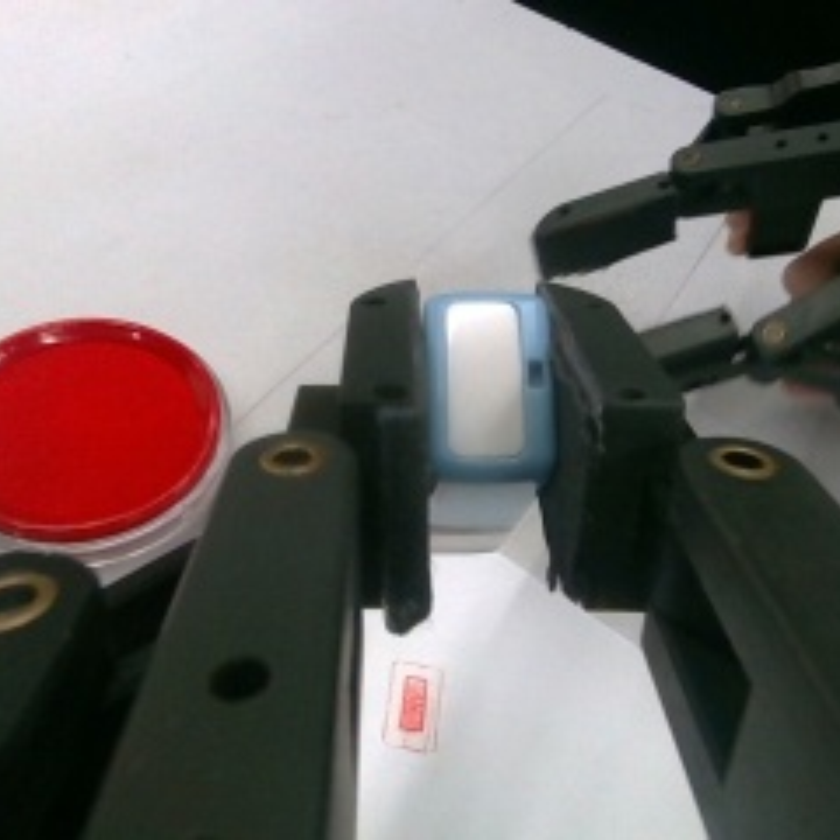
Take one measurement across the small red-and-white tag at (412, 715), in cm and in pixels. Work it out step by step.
Real size ≈ 2.0 cm
Edge pixels: (409, 746), (417, 666)
Size in pixels = √((417 - 409)² + (746 - 666)²) = 80 px
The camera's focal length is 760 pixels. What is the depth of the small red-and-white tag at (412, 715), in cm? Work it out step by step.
Distance from the camera = focal length × real size / size in pixels = 760 × 2.0 / 80 = 19.0 cm
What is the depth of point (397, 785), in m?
0.183
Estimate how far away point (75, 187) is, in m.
0.289
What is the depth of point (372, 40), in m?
0.405
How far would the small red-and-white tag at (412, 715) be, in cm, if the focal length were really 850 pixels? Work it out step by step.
Distance from the camera = focal length × real size / size in pixels = 850 × 2.0 / 80 = 21.2 cm
